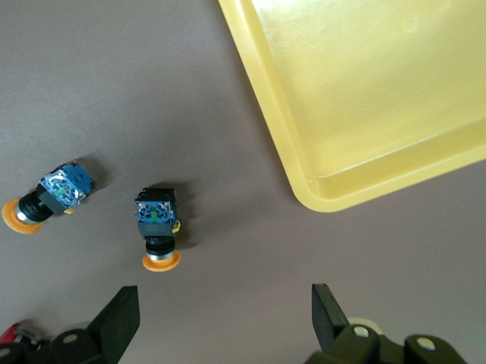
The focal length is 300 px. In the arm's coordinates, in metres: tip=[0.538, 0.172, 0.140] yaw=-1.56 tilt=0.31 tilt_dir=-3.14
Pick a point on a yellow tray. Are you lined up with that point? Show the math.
Yellow tray: pixel (380, 98)
Going straight down, the gripper lands at: (232, 183)
Offset right in the picture ≈ 0.134 m
Offset up in the picture ≈ 0.082 m
Picture right, in the arm's axes = (cos(yaw), sin(yaw)) = (cos(-1.56), sin(-1.56)) = (0.011, -1.000)
Picture up, in the arm's axes = (-sin(yaw), cos(yaw)) = (1.000, 0.011)
Move = offset right × picture right + offset up × picture up = 0.134 × (0.011, -1.000) + 0.082 × (1.000, 0.011) = (0.083, -0.133) m
Target = tip + move = (0.538, 0.172) + (0.083, -0.133) = (0.621, 0.039) m
Length of the move = √(0.083² + (-0.133)²) = 0.157 m
Lined up (within 0.02 m)? 0.157 ≥ 0.02, so no
